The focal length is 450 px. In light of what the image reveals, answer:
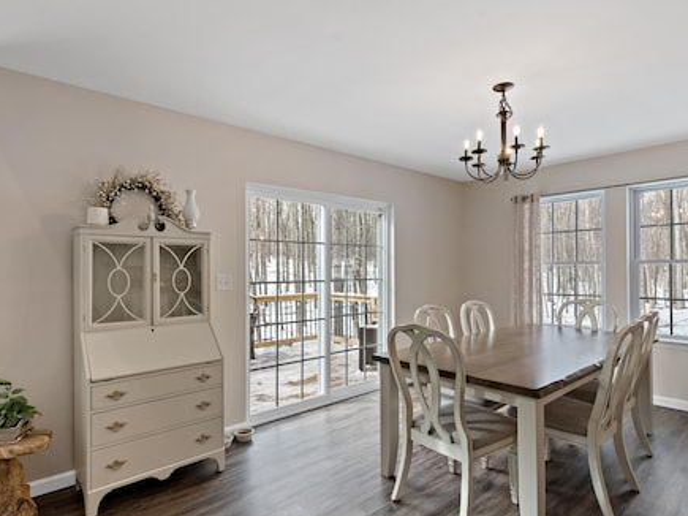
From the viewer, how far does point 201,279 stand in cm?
300

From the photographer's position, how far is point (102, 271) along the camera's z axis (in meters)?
2.68

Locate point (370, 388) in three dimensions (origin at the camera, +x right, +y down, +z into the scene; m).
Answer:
(0.29, 1.38, 4.60)

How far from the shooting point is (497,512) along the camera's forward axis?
230 centimetres

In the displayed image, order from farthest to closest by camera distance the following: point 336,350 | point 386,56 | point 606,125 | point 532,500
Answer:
point 336,350, point 606,125, point 386,56, point 532,500

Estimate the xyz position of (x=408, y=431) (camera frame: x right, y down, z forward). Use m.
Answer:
(0.37, 0.98, 2.45)

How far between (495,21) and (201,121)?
215 cm

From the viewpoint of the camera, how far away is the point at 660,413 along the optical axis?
3.85m

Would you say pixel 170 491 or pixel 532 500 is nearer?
pixel 532 500

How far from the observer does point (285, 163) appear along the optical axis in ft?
12.8

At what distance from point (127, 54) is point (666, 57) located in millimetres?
2912

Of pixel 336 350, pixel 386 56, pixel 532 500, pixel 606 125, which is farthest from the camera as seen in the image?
pixel 336 350

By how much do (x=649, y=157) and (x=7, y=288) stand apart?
17.1 ft

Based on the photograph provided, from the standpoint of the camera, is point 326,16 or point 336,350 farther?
point 336,350

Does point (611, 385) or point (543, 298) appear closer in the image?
point (611, 385)

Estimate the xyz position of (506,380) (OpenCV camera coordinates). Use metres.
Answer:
(0.79, 0.59, 2.10)

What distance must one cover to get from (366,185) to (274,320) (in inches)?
66.3

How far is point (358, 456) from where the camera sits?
302 cm

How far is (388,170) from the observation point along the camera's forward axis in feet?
15.8

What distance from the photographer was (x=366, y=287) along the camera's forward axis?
4.66 metres

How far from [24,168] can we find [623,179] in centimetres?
491

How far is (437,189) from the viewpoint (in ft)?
17.6

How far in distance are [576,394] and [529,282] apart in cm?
217
